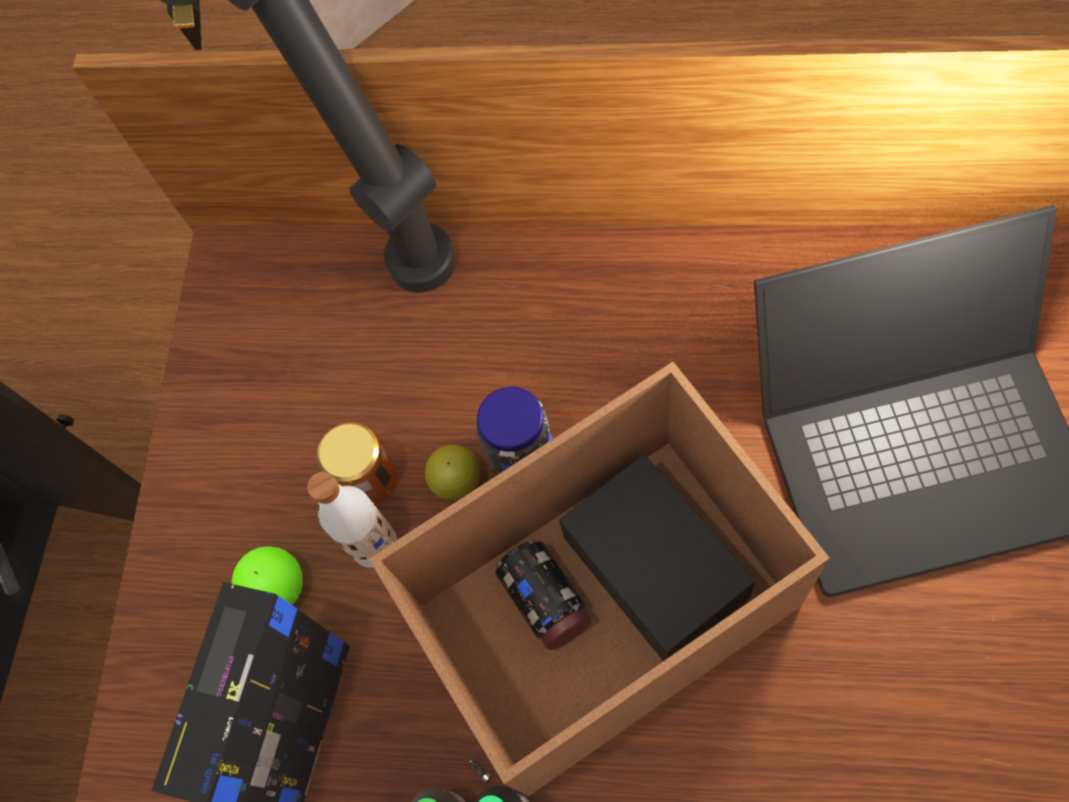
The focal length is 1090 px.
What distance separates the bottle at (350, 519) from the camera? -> 3.9 feet
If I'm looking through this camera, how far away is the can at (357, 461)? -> 4.2 feet
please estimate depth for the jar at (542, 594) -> 4.0 feet
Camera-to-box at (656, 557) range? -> 4.0 feet
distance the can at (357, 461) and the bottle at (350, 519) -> 0.3 feet
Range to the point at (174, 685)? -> 4.3 feet
